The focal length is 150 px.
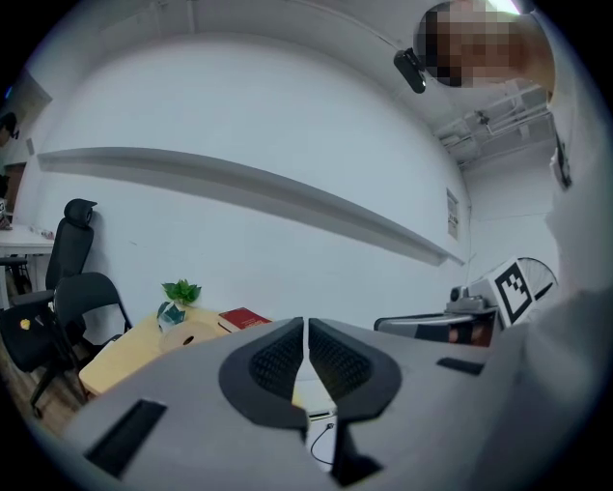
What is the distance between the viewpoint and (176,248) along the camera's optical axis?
24.77 inches

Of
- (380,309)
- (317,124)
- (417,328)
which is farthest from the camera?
(380,309)

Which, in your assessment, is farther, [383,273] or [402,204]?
[383,273]

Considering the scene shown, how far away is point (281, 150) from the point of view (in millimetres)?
648

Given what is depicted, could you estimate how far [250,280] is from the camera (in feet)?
2.476

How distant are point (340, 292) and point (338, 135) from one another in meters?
0.998

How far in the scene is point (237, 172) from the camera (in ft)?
2.205

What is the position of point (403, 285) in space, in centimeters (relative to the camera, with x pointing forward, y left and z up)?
(114.2, -86.7, -36.1)

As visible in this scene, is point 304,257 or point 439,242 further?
point 439,242

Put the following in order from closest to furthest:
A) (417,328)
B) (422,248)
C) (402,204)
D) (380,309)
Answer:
(417,328) → (402,204) → (380,309) → (422,248)

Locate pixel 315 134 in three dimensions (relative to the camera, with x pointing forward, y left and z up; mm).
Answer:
(707, -48, 626)

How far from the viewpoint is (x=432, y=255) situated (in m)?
1.329

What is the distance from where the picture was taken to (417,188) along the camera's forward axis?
0.996 meters

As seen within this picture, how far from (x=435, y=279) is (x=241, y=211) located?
2061mm

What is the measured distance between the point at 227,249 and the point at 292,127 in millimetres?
752

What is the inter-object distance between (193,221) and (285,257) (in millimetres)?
543

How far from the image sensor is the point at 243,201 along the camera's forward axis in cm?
74.6

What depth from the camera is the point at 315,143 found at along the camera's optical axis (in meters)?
0.706

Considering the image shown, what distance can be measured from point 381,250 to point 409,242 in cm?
39.3

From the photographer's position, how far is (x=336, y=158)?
2.448 ft

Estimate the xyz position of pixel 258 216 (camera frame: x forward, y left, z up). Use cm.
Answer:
(77.1, 26.5, 15.7)

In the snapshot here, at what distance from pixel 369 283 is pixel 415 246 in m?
0.673

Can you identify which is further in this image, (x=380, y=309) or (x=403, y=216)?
(x=380, y=309)
